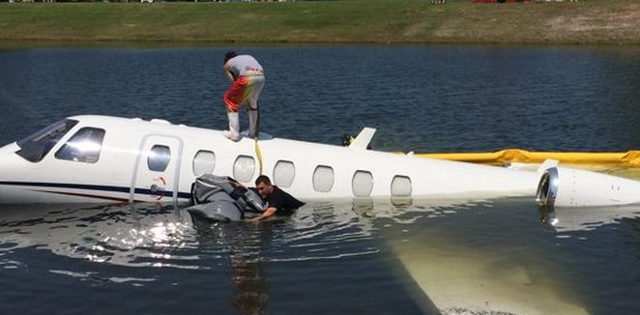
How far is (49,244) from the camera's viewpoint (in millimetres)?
18905

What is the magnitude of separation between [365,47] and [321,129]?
139 ft

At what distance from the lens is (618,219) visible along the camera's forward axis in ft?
66.9

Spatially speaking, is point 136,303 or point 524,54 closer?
point 136,303

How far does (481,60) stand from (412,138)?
30976 mm

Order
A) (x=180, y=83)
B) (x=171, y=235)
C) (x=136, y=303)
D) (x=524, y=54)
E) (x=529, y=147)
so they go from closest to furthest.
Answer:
(x=136, y=303), (x=171, y=235), (x=529, y=147), (x=180, y=83), (x=524, y=54)

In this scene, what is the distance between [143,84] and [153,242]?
104 ft

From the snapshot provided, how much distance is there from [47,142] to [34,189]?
1159 mm

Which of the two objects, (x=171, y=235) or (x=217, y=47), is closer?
(x=171, y=235)

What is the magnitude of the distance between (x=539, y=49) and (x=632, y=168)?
47.3 metres

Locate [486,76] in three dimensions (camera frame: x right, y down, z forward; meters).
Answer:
(9.83, -4.76, 52.02)

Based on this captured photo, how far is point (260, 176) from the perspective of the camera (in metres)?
20.4

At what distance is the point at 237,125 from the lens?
2096 centimetres

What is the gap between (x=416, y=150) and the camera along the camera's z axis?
30.5 metres

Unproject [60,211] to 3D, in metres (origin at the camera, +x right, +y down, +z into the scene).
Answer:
(-6.14, 1.27, 21.15)

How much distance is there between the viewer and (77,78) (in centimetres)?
5259

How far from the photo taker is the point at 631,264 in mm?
17546

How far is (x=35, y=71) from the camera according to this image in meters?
57.7

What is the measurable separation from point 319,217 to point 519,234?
4491 millimetres

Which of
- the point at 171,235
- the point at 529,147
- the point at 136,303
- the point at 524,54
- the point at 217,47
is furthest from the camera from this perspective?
the point at 217,47

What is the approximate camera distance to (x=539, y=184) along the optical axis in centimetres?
2113

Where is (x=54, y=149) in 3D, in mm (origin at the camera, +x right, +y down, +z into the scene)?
(-6205, -192, 20913)

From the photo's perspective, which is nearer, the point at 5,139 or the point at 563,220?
the point at 563,220
